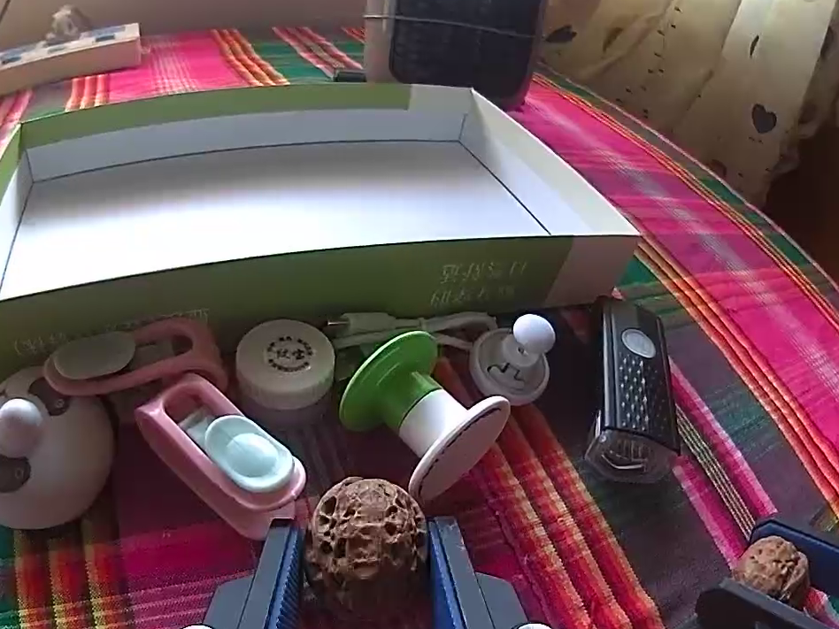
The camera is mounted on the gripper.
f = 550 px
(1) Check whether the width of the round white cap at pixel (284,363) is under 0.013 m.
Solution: no
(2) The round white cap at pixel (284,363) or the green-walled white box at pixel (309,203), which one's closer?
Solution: round white cap
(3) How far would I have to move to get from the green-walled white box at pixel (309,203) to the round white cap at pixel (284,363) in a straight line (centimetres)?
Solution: 11.0
